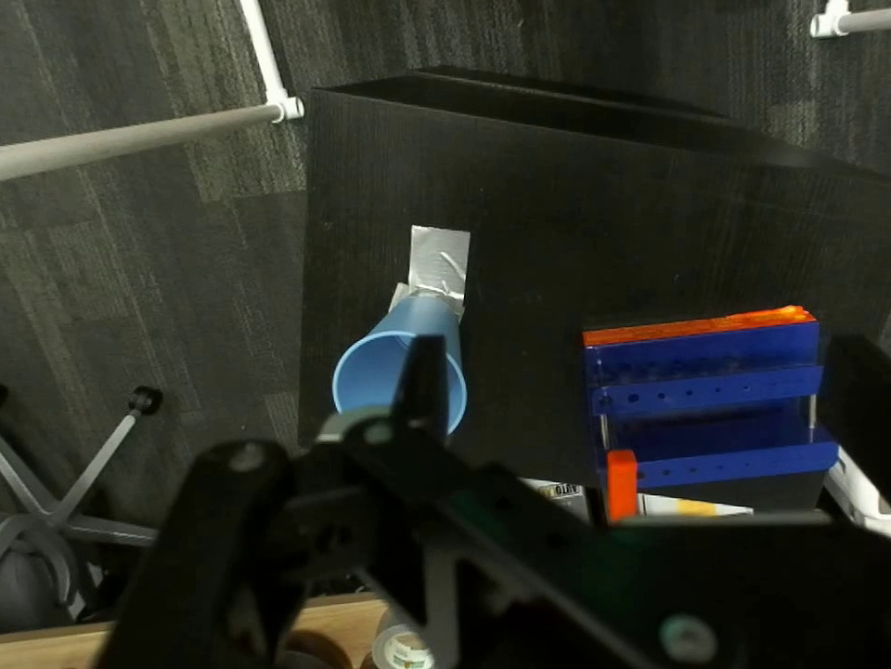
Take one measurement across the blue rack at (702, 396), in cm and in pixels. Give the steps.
Actual span ≈ 12.1 cm
Edges: (702, 334), (718, 479)
Apparent span = √((718 − 702)² + (479 − 334)²) = 146 px
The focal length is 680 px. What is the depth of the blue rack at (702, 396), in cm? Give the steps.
Depth = focal length × actual span / apparent span = 680 × 12.1 / 146 = 56.4 cm
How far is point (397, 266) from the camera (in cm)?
58.4
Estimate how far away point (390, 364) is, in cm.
52.1
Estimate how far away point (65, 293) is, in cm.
162.7
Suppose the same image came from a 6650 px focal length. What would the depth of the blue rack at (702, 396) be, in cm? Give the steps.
Depth = focal length × actual span / apparent span = 6650 × 12.1 / 146 = 551.1 cm
